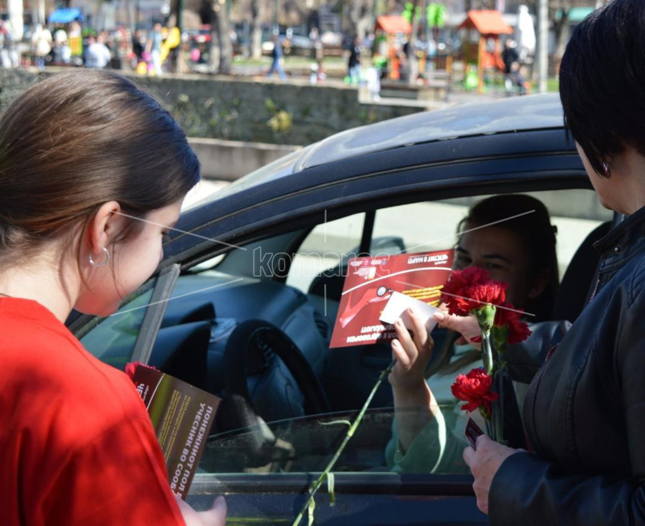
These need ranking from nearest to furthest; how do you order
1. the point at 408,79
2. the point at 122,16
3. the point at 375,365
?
1. the point at 375,365
2. the point at 408,79
3. the point at 122,16

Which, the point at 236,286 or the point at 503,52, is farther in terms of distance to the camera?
the point at 503,52

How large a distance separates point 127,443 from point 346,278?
96 cm

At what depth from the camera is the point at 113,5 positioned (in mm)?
51125

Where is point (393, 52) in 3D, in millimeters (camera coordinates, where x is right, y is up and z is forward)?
(2346, 6959, 26453)

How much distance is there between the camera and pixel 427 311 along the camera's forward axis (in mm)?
1805

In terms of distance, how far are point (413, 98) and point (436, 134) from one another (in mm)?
11709

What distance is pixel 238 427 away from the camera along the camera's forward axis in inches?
75.0

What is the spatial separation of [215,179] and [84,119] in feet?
34.5

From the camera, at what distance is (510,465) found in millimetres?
1158

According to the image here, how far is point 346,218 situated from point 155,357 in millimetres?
608

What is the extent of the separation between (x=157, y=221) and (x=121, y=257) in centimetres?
7

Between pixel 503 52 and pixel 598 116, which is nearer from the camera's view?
pixel 598 116

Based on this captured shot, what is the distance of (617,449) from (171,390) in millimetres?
753

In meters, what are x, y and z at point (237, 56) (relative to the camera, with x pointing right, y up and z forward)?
(-4.82, 11.68, 45.16)

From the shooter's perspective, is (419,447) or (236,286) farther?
(236,286)

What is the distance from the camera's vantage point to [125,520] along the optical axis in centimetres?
94

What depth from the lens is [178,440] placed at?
1419mm

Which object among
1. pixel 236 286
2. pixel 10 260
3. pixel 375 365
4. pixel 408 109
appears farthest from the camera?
pixel 408 109

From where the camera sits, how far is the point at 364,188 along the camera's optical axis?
174 cm

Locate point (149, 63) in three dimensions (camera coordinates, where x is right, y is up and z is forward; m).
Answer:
(-4.72, 5.43, 21.77)

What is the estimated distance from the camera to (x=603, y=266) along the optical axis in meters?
1.19

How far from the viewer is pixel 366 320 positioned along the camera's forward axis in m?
1.77
